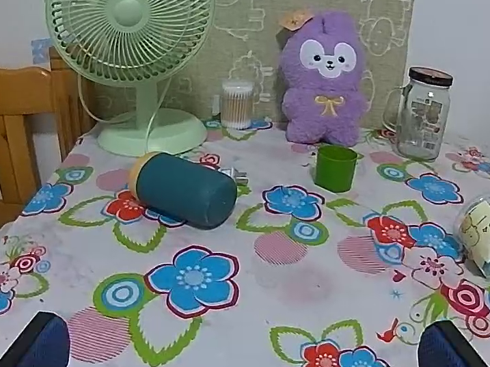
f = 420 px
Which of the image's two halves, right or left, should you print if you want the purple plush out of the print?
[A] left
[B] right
A
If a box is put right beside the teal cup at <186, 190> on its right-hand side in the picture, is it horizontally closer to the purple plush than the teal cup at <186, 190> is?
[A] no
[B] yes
B
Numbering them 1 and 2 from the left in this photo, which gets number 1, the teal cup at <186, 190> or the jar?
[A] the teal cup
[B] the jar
A
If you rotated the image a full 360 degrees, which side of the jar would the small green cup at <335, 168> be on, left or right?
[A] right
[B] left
B
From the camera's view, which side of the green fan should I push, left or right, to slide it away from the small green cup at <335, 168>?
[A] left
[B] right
B
